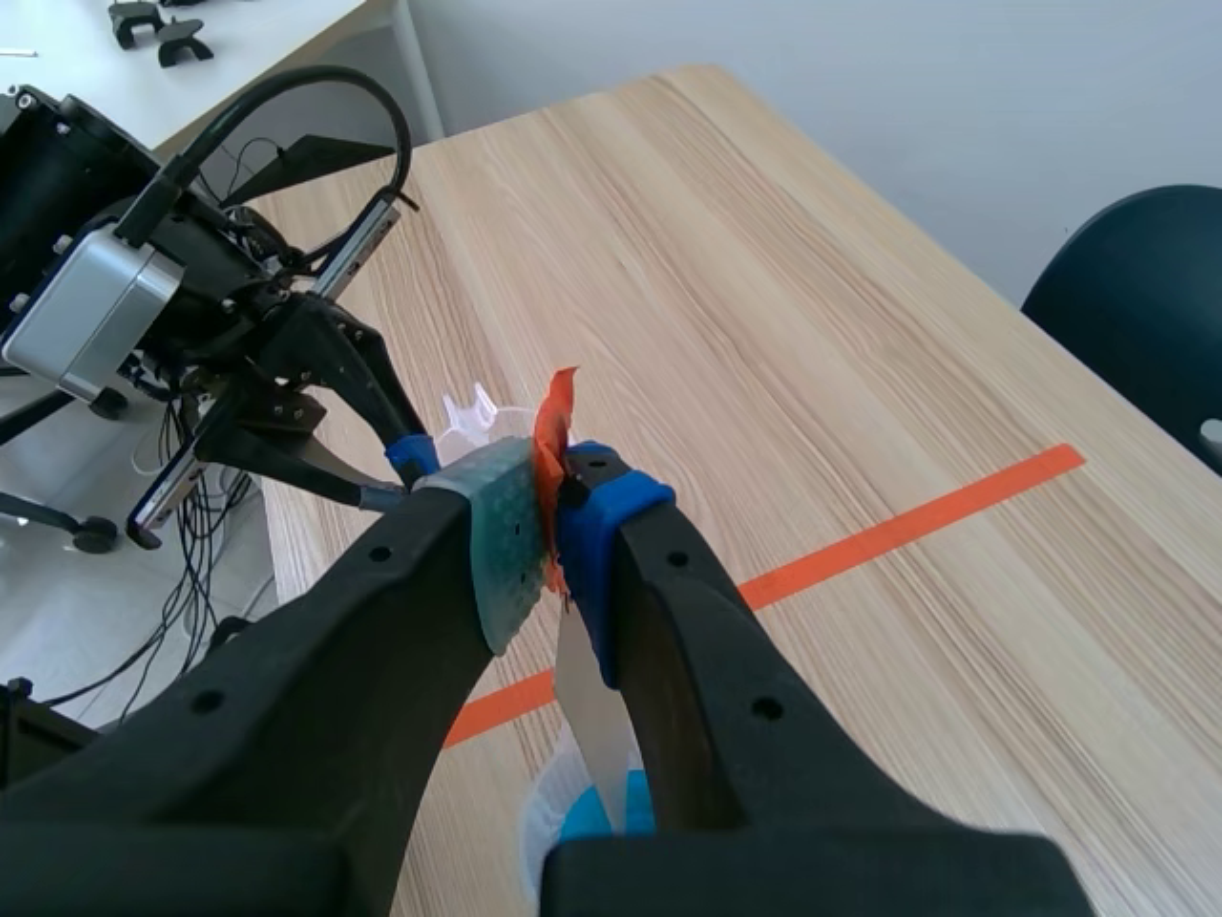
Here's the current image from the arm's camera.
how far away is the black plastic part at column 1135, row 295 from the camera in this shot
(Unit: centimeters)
58.4 cm
